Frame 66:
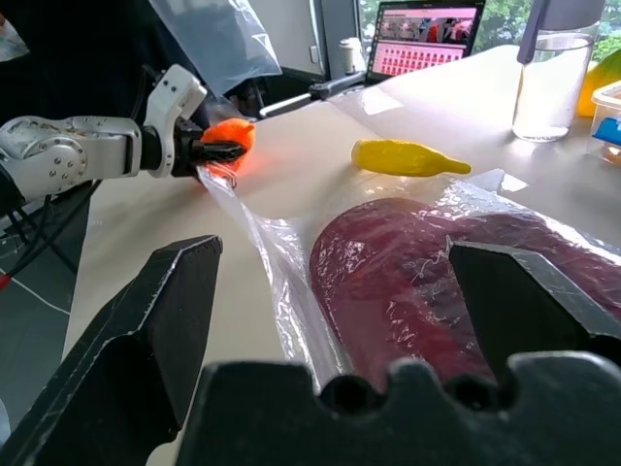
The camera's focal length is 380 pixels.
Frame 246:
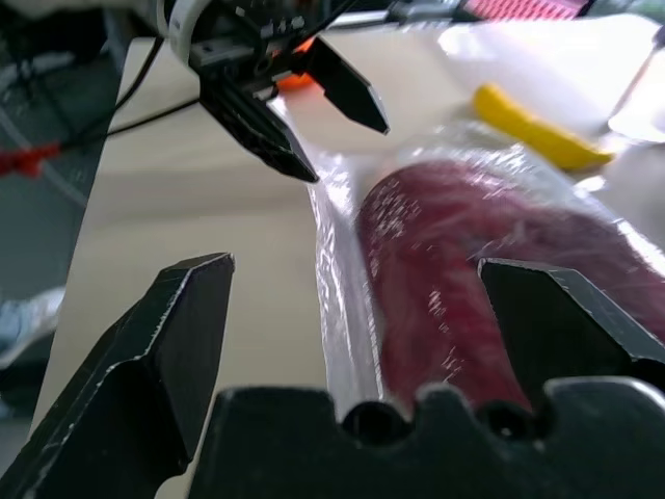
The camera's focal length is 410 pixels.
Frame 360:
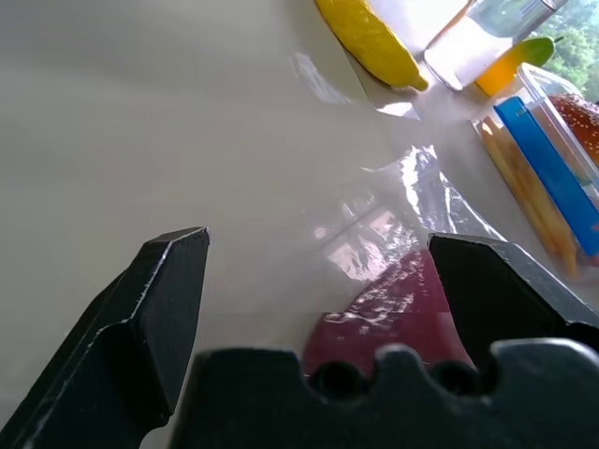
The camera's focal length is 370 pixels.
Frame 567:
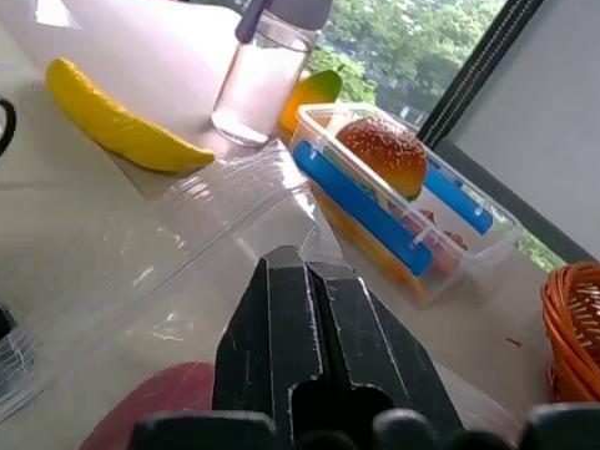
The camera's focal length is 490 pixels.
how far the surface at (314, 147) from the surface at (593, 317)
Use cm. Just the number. 28.4
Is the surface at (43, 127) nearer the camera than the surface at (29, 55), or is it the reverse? surface at (43, 127)
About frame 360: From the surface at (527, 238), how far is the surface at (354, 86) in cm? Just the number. 20.3
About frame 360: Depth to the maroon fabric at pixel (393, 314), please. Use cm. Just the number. 16.5
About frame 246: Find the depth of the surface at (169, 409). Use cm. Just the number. 6.2
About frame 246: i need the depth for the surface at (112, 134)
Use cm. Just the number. 36.7
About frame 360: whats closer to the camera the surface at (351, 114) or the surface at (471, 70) surface at (351, 114)
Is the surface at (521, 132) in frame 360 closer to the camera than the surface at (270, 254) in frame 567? No.
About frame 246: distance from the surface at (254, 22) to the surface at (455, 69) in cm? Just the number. 31.3
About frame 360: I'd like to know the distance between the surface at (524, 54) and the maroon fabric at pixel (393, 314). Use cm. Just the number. 35.1
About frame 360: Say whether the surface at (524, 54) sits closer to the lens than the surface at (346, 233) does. No.
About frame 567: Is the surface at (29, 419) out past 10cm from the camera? Yes.
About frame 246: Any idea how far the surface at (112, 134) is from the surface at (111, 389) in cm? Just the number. 37.1
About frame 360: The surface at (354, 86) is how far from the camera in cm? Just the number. 26.5
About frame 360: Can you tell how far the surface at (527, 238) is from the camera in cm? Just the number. 32.0
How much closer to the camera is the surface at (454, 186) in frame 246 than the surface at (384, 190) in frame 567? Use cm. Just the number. 14.5
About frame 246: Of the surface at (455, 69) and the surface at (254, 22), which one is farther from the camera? surface at (455, 69)
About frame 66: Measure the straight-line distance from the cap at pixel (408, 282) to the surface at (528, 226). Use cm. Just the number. 8.2
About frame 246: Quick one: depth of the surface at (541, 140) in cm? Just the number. 32.0
